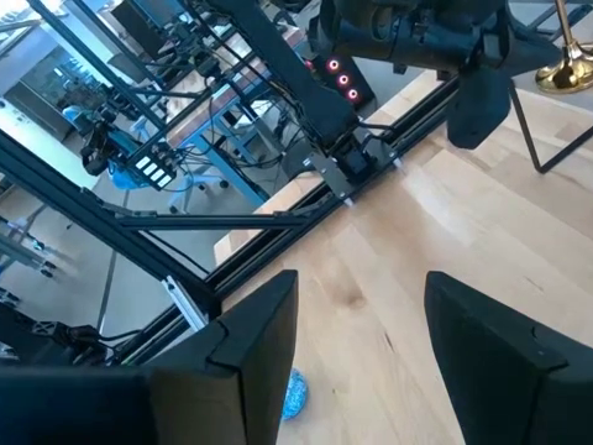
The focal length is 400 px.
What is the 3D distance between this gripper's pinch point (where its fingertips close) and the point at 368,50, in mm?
267

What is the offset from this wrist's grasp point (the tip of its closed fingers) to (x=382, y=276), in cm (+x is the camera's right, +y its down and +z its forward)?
(9.9, 5.6, 43.4)

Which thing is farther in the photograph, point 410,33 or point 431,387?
point 431,387

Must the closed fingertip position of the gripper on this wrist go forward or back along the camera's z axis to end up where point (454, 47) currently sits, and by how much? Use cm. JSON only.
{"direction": "forward", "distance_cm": 20.6}

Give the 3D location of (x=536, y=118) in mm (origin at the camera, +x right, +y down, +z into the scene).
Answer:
(345, -150, 543)

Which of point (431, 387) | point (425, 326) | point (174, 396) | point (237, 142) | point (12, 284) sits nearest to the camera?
point (174, 396)

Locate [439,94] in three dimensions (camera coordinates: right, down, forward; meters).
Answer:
(0.257, -0.230, 0.697)

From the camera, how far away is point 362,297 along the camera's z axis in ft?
1.773

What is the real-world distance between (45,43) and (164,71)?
2.300 m

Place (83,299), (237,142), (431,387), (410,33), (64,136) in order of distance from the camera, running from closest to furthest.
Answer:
(410,33), (431,387), (237,142), (83,299), (64,136)

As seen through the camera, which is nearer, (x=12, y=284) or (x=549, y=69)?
(x=549, y=69)

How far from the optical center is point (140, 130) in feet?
7.052

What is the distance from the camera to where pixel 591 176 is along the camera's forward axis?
17.09 inches

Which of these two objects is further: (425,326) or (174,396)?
(425,326)

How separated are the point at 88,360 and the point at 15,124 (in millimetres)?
4590

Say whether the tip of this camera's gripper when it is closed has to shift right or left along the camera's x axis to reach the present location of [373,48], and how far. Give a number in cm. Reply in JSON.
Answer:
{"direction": "right", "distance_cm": 4.4}

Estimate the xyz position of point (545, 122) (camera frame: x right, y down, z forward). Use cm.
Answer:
(34.8, -13.9, 52.8)

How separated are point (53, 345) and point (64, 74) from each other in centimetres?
443.0

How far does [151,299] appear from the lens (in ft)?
9.279

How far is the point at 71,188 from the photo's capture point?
595 millimetres

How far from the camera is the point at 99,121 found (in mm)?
1971

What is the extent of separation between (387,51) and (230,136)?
8.907ft

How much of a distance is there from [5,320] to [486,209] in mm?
769

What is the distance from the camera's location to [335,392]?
0.474 m

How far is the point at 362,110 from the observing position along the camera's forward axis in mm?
2699

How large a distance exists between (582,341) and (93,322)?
11.195ft

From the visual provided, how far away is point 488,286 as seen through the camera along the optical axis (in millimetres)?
431
